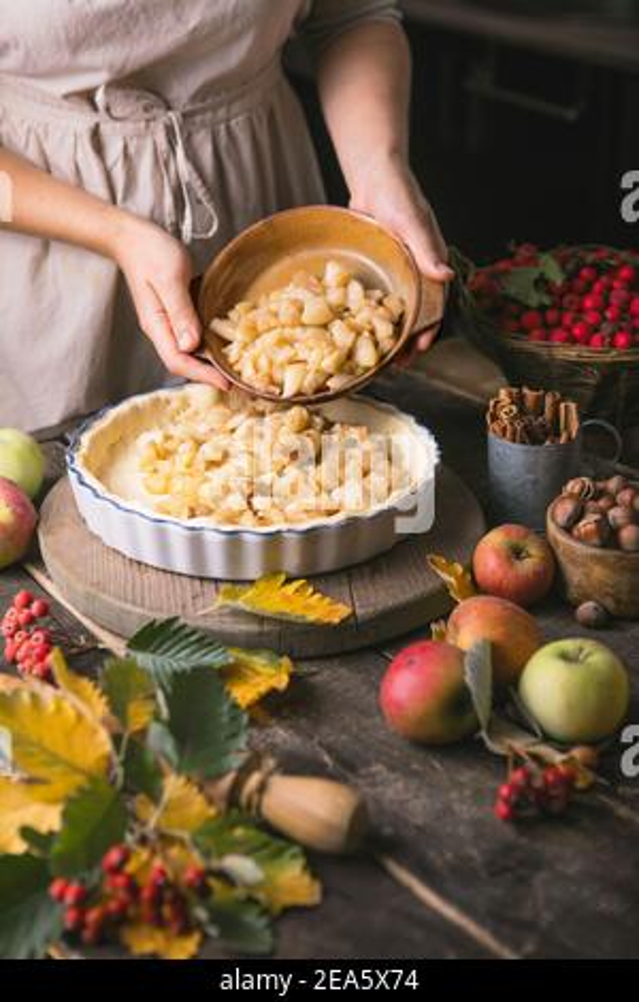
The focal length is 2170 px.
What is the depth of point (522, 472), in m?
1.699
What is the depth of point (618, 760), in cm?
147.6
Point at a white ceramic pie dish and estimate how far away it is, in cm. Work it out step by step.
Pixel: (250, 542)
Endpoints: (75, 499), (433, 504)
Size in pixels = √((433 − 75)² + (504 − 499)²) = 358 px
True size ≈ 26.9 cm
Depth = focal length × true size ÷ size in pixels = 2170 × 26.9 ÷ 358 = 163.1 cm
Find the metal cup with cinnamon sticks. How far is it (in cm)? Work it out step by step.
Pixel: (531, 453)
Endpoints: (516, 521), (544, 391)
Size in pixels = √((544 − 516)² + (521 − 391)²) = 133 px
True size ≈ 10.4 cm
Depth = focal length × true size ÷ size in pixels = 2170 × 10.4 ÷ 133 = 169.7 cm
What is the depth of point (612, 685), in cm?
147.4
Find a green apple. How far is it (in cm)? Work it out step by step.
Pixel: (576, 691)
Endpoints: (529, 661), (623, 719)
Size in pixels = √((623 − 529)² + (719 − 661)²) = 110 px
True size ≈ 7.5 cm
Depth = focal length × true size ÷ size in pixels = 2170 × 7.5 ÷ 110 = 148.0 cm
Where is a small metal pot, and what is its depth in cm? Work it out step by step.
Pixel: (533, 474)
Endpoints: (490, 502), (614, 427)
Size in pixels = √((614 − 490)² + (502 − 427)²) = 145 px
True size ≈ 11.3 cm
Depth = focal length × true size ÷ size in pixels = 2170 × 11.3 ÷ 145 = 169.1 cm
